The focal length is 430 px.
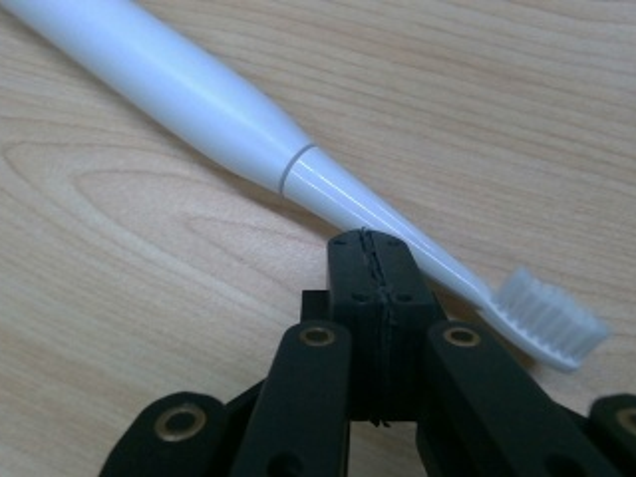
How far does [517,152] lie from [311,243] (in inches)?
2.61

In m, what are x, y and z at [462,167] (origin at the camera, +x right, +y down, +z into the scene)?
(0.042, -0.021, 0.125)

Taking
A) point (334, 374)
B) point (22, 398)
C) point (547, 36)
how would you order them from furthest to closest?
point (547, 36) > point (22, 398) > point (334, 374)

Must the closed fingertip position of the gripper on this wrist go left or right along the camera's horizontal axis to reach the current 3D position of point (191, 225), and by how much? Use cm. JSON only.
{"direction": "left", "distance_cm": 4.8}

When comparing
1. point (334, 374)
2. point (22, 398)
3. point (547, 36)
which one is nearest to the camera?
point (334, 374)

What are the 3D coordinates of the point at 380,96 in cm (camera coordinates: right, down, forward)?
(2.0, -4.4, 13.4)

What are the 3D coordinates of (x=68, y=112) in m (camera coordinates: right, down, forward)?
(-0.081, -0.041, 0.141)

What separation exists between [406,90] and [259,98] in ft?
0.16

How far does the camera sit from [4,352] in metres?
0.12

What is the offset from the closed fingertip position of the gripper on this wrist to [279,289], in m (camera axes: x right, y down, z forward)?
(-0.022, 0.007, 0.006)

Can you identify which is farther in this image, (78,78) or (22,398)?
(78,78)

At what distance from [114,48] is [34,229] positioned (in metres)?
0.06

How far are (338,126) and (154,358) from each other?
0.278 ft

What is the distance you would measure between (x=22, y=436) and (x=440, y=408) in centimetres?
10.8

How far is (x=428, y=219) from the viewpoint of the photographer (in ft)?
0.40

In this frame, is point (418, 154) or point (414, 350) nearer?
point (414, 350)

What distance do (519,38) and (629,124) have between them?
4.2cm

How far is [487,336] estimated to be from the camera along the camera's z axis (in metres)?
0.07

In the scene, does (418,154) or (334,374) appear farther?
(418,154)

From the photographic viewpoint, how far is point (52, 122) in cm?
14.1

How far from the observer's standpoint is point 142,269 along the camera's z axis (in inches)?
4.85

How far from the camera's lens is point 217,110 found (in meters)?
0.12

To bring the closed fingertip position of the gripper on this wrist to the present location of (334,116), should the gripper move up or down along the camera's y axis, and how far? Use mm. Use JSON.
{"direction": "up", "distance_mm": 44}

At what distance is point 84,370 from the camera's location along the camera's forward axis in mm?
116

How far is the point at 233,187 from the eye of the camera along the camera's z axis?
0.422 feet

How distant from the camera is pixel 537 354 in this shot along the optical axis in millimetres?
85

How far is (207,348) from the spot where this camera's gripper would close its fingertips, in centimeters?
4.7
